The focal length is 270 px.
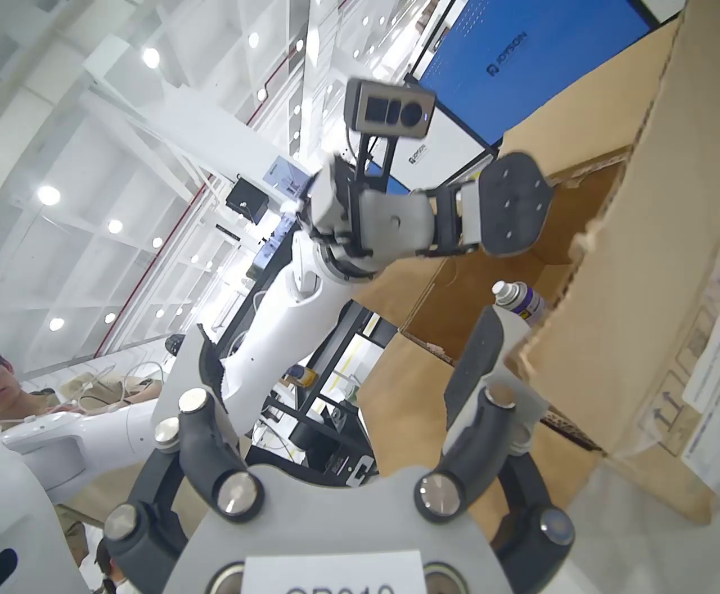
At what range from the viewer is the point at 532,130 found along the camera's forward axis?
341mm

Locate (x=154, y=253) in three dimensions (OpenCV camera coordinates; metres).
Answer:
(-3.476, -0.841, 4.733)

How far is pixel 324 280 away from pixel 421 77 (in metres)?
2.94

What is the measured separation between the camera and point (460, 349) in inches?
17.35

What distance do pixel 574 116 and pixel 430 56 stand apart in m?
2.69

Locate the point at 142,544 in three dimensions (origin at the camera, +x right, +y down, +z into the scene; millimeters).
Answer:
(-46, 52, 56)

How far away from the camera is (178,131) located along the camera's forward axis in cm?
341.0

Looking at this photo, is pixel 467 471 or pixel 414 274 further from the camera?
pixel 414 274

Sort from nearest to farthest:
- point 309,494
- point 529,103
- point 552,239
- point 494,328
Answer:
point 309,494 → point 494,328 → point 552,239 → point 529,103

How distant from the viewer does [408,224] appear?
0.629 feet

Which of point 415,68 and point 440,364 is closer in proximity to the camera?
point 440,364

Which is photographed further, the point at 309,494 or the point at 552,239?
the point at 552,239

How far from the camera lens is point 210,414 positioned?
3.05 inches

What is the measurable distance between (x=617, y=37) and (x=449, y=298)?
237.5cm

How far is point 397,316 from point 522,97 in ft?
8.72

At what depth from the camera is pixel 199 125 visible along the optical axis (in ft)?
11.35

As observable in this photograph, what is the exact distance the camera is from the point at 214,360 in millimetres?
103

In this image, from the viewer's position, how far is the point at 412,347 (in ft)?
1.20

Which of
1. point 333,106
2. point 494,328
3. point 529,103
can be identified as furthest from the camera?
point 333,106

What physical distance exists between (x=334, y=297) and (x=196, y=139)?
431.7cm

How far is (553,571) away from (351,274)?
23.2 cm

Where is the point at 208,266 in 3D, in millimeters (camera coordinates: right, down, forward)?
(-2868, -670, 5449)

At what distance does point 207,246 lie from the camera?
5373 millimetres
